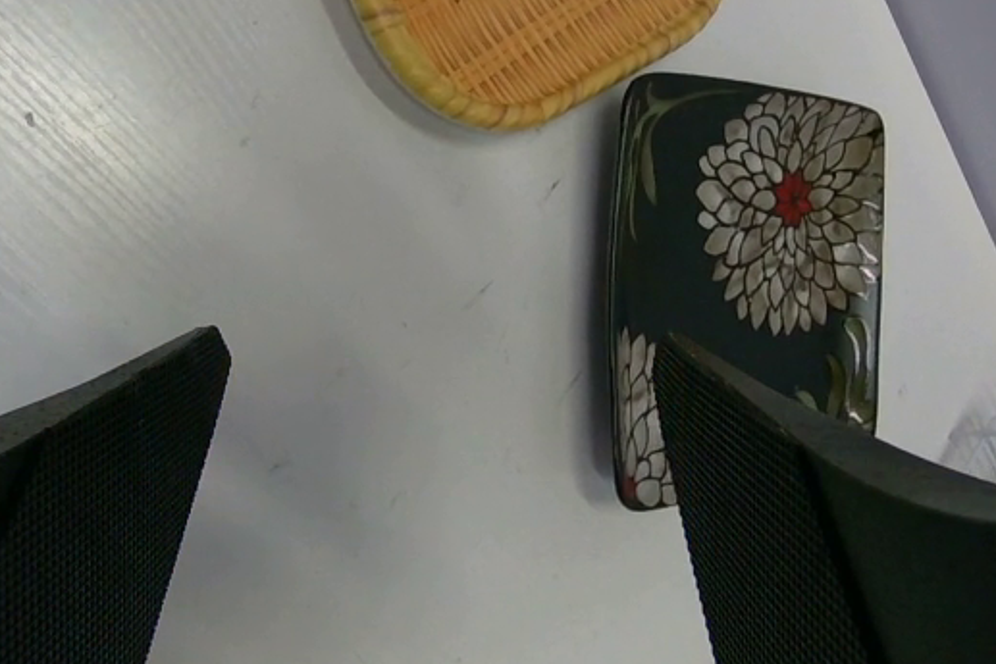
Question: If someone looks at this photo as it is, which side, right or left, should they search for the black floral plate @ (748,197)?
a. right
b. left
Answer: a

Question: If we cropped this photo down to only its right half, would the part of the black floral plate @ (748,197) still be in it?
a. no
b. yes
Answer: b

